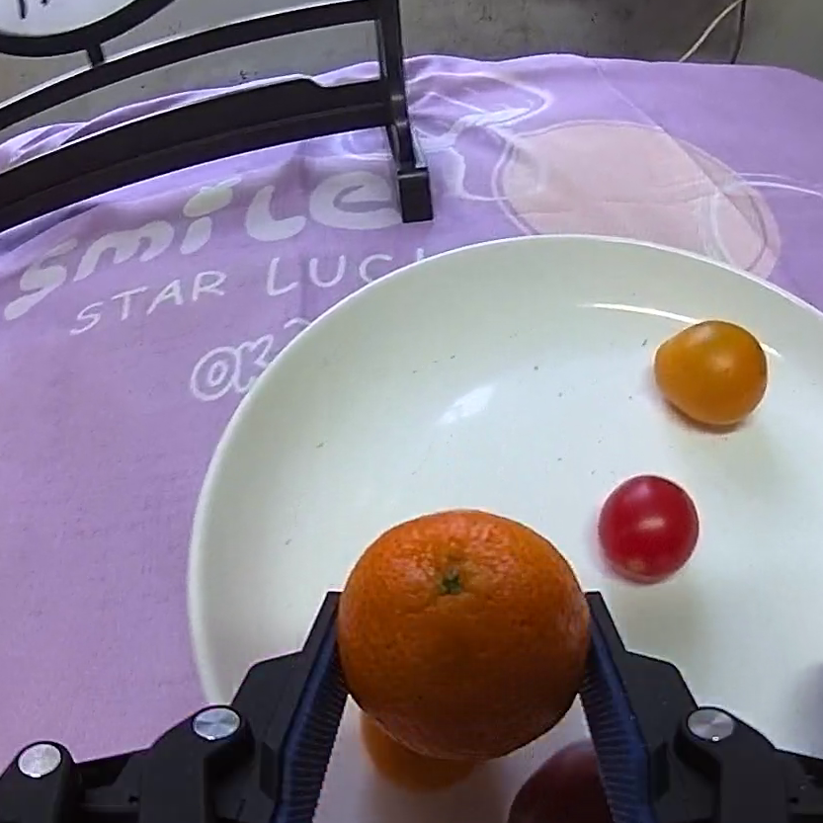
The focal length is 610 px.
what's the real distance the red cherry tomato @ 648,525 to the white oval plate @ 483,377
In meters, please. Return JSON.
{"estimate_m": 0.090}
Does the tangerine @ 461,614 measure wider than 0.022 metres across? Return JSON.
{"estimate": true}
